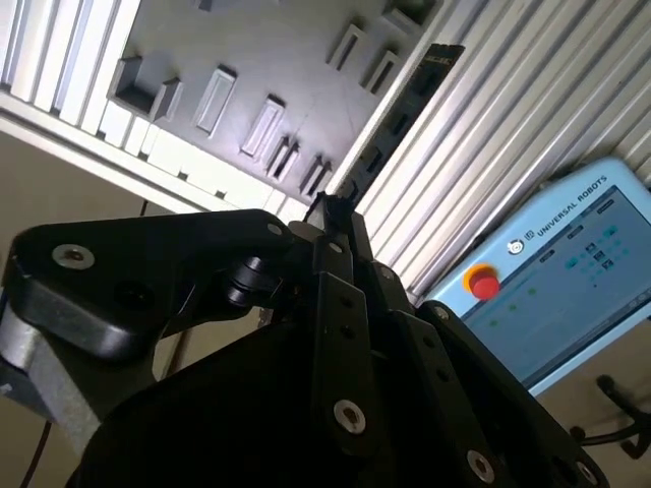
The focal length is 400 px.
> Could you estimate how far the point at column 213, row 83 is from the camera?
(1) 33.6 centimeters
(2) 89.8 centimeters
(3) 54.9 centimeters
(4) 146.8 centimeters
1
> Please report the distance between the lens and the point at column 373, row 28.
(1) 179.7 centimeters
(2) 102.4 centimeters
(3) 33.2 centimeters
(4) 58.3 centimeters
3
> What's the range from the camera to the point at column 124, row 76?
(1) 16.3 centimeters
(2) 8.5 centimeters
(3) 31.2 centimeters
3
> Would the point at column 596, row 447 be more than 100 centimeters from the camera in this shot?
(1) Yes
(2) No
1
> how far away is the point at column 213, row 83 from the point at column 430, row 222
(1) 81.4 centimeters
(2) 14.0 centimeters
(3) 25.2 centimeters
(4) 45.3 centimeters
3
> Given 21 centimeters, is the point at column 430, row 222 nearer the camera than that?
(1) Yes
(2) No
2
